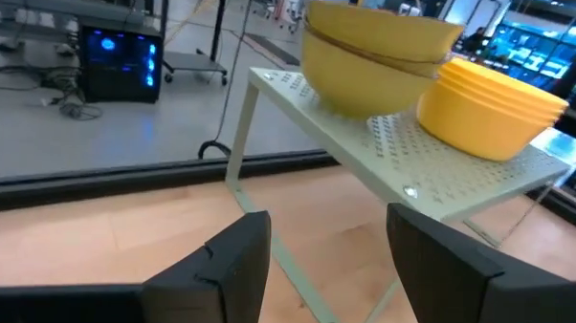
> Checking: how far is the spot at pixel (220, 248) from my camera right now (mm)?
The depth is 73 mm.
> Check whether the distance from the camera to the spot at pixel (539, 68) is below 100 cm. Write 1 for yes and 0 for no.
0
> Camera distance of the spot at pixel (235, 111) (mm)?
I'd say 2454 mm.
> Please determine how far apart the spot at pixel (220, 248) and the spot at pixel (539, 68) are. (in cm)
Somewhere around 468.3 cm.
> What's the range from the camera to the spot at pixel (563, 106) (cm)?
Roughly 24.5 cm.
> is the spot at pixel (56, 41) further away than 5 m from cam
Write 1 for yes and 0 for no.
0
